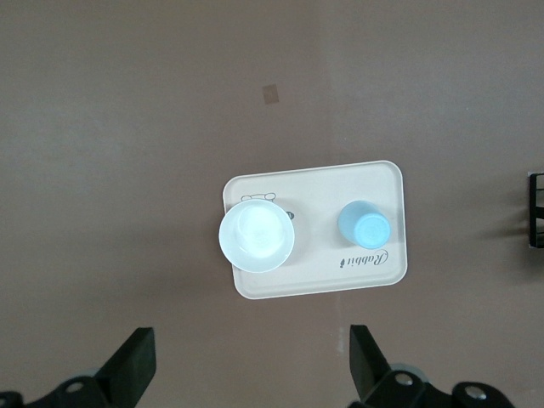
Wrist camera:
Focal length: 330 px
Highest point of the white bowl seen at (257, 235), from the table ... 46 mm.
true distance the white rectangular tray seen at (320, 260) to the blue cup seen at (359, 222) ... 128 mm.
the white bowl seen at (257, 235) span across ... 120 mm.
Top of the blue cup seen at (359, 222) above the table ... 88 mm.
